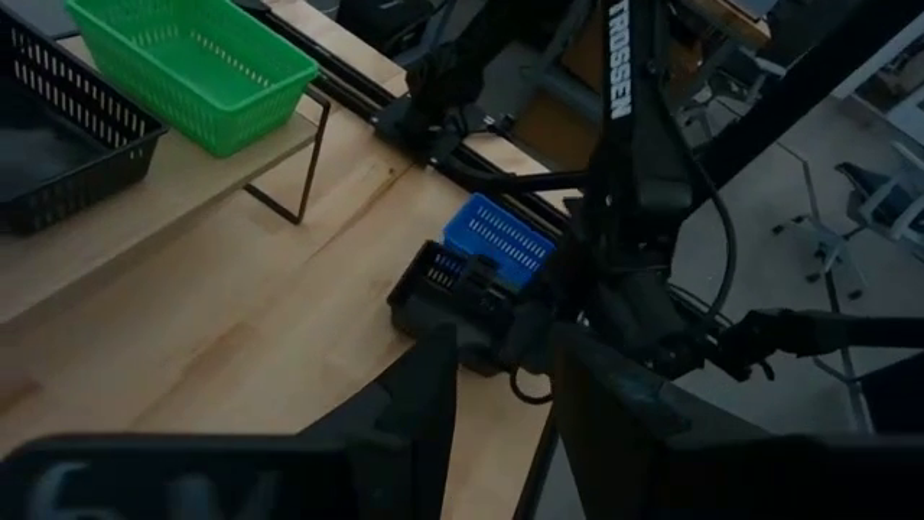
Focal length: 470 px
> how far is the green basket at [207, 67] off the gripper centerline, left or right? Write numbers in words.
Left twenty-five centimetres
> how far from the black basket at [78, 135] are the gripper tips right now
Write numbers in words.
Forty-one centimetres
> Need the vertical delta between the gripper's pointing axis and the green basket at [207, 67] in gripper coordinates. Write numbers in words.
Up eight centimetres
